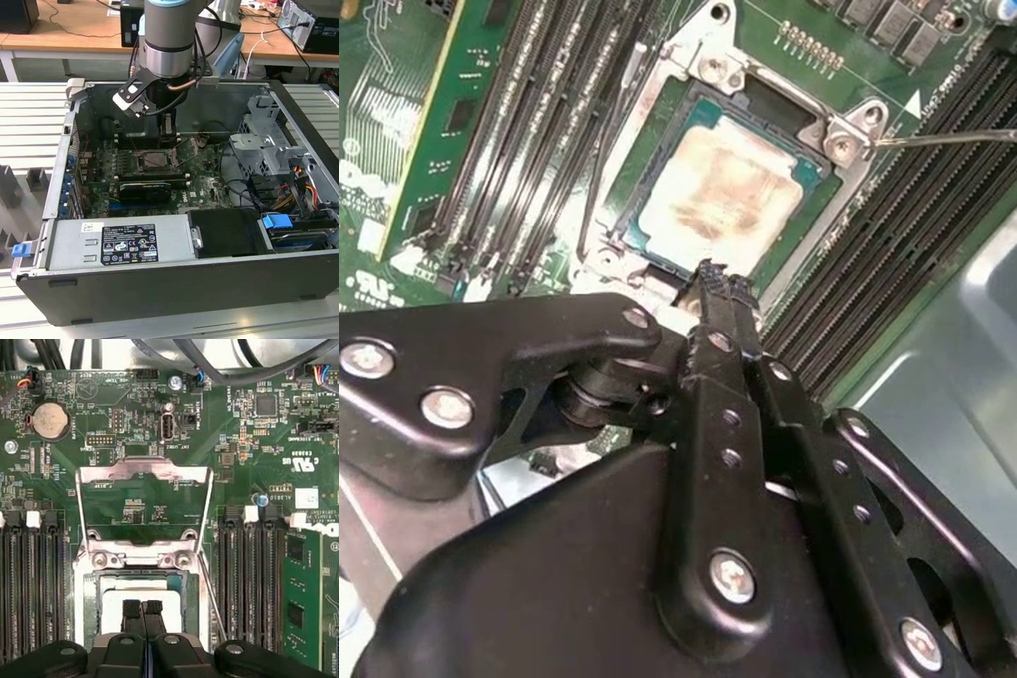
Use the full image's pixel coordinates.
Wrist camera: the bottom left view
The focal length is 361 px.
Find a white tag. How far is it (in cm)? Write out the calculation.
Position in the image: (306, 497)
Opposite edges: (294, 497), (318, 497)
Size in the image = 318 - 294 = 24 px
True size ≈ 1.3 cm
Distance from the camera = focal length · true size / size in the image = 361 · 1.3 / 24 = 19.6 cm
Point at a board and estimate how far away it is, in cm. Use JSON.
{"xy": [105, 401], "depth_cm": 20.6}
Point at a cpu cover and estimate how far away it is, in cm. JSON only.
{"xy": [117, 471], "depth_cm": 20.0}
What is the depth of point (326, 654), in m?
0.201
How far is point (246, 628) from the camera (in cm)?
20.0
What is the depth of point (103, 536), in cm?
20.5
